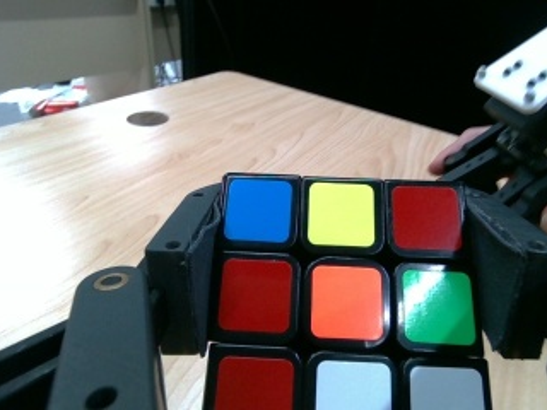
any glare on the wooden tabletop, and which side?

Yes, there's bright glare on the left side of the tabletop.

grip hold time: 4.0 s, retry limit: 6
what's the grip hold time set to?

The grip hold time is 4.0 s.

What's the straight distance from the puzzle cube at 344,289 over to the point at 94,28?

Straight line: 191.5 cm.

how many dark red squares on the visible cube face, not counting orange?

There are three dark red squares.

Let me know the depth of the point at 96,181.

Looks like 33.7 cm.

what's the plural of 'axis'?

The plural of 'axis' is 'axes'.

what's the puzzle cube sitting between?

two black gripper jaws

